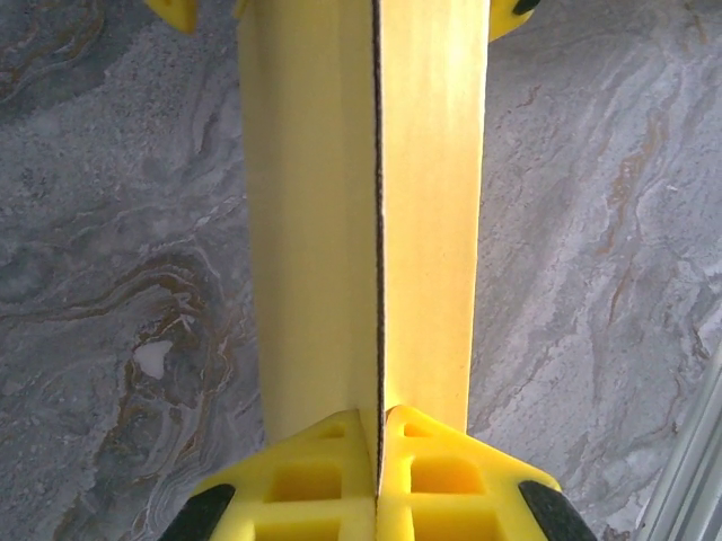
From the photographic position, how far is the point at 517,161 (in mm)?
229

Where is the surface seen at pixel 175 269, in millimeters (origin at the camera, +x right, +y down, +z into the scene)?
(-99, -1, 228)

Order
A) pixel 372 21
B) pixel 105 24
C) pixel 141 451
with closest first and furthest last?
pixel 372 21 → pixel 105 24 → pixel 141 451

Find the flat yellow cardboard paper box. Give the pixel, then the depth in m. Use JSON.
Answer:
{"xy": [316, 227], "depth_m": 0.108}

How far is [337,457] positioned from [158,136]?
20.4cm

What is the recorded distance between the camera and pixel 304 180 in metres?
0.114

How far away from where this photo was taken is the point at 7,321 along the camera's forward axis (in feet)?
0.745

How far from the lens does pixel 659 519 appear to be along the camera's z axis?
0.844 feet

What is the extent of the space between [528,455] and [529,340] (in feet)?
0.219

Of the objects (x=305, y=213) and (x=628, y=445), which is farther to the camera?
(x=628, y=445)

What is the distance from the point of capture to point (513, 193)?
9.09 inches

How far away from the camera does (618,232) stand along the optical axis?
0.774ft

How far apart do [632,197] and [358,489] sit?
0.769 ft

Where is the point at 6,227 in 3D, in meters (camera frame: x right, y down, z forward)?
(-0.183, -0.022, 0.222)

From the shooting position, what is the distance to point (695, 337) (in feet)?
0.803

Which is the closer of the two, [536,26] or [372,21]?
[372,21]

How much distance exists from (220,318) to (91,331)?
0.068m

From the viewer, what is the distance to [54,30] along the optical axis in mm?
212
